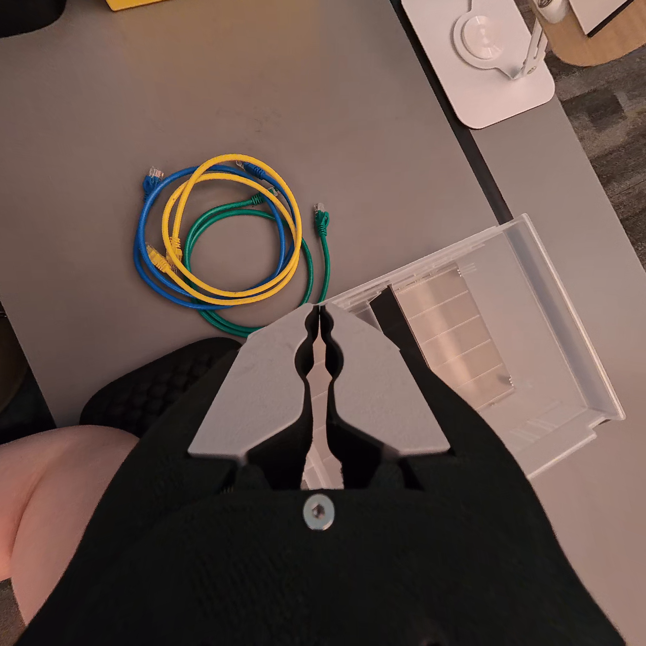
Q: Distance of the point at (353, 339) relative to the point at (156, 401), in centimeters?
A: about 26.6 cm
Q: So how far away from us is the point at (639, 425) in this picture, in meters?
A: about 0.369 m
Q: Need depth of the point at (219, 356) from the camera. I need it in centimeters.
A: about 29.2 cm
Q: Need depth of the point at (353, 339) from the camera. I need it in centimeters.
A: about 10.2 cm
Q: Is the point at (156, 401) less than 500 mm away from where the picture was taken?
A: yes
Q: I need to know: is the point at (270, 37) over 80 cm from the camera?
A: no
